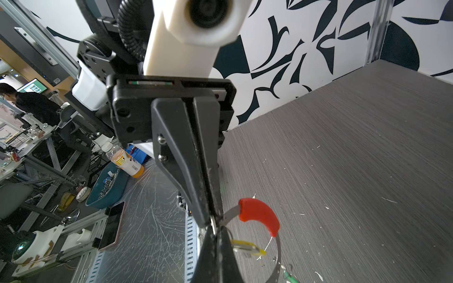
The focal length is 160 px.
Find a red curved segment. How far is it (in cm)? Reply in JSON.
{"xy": [255, 207], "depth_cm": 13.7}
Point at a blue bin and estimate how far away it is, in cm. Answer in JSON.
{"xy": [114, 195], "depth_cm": 68.4}
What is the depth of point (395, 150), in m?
0.393
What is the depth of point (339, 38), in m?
0.598
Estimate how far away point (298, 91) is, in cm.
71.6
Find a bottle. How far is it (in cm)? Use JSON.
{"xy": [120, 157], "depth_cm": 68.9}
